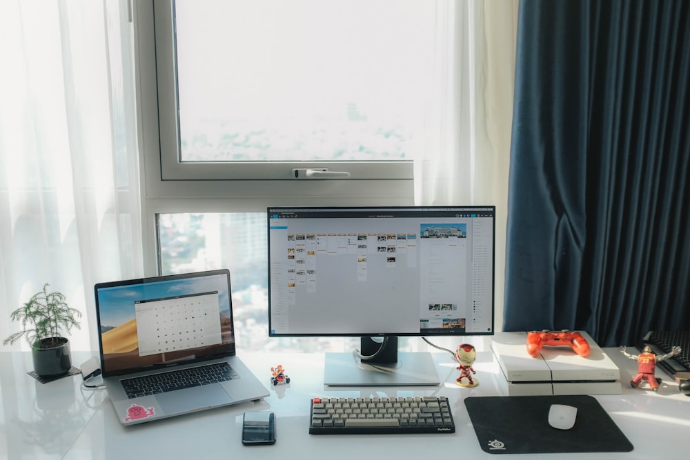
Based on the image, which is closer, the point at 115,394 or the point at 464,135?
the point at 115,394

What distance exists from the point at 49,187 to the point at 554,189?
1454mm

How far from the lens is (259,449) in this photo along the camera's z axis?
3.79 feet

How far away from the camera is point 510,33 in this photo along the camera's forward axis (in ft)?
5.09

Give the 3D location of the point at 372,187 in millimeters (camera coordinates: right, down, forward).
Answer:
(87, -130, 1696)

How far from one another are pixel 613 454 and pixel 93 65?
1618mm

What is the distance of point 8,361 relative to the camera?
1.57 meters

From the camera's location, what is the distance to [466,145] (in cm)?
159

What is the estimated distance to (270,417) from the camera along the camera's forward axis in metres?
1.24

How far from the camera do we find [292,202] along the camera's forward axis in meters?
1.71

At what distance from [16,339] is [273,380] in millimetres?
761

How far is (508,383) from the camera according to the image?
4.50 ft

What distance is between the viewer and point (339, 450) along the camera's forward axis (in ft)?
3.78

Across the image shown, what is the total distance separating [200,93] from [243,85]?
138 mm

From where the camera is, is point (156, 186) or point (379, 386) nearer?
point (379, 386)

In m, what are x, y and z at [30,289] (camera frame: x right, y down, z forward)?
(-0.93, 0.18, 1.62)

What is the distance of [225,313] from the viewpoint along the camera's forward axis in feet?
4.94

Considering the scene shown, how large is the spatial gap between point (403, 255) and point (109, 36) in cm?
103

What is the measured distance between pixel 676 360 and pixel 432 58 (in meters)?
1.06

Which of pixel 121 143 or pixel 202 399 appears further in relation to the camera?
pixel 121 143

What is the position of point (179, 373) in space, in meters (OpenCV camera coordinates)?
(-0.43, 0.37, 1.43)
